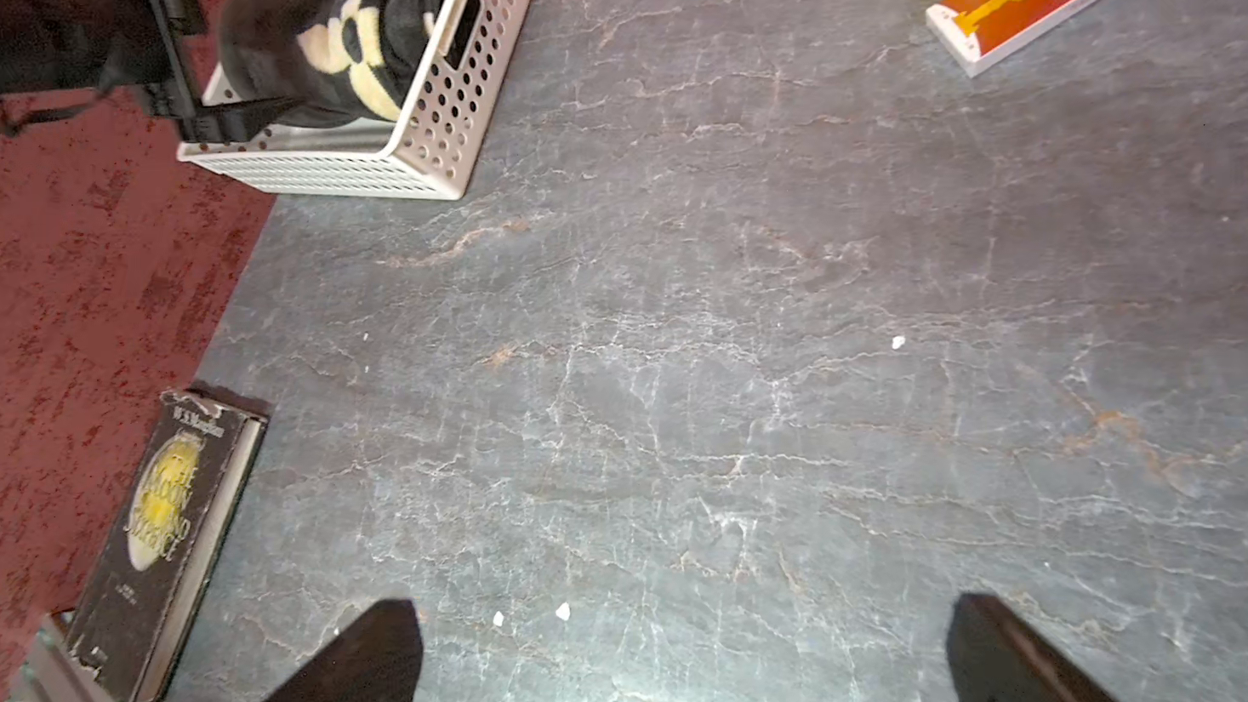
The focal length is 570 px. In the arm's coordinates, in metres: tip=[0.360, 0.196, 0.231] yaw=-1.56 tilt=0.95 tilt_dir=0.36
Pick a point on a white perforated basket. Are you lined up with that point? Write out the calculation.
White perforated basket: at (410, 156)
Spot straight below the gripper: (873, 596)
Gap right in the image ~ -0.299 m
Gap up in the image ~ 0.284 m
Image right, in the arm's axes = (cos(yaw), sin(yaw)) = (cos(-1.56), sin(-1.56)) = (0.011, -1.000)
Image up, in the arm's axes = (-sin(yaw), cos(yaw)) = (1.000, 0.011)
Move = gap right * image right + gap up * image up = -0.299 * (0.011, -1.000) + 0.284 * (1.000, 0.011) = (0.281, 0.302) m
Goal = tip + move = (0.360, 0.196) + (0.281, 0.302) = (0.641, 0.498) m
Length of the move = sqrt(0.281**2 + 0.302**2) = 0.413 m
Lined up (within 0.02 m)? 0.413 >= 0.02, so no
